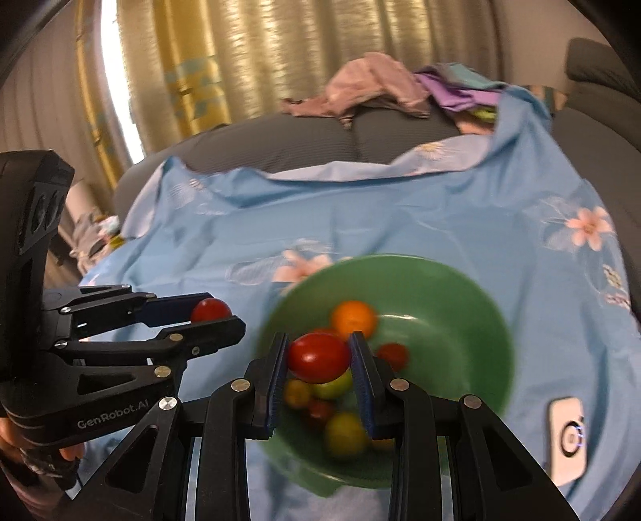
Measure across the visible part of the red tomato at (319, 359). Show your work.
Actual size ≈ 2.4 cm
Opposite edges: (319, 332), (319, 383)
Size in the image = 383 − 332 = 51 px
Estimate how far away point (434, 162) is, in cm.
45.1
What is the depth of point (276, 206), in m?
0.541
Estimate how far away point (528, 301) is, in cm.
24.5
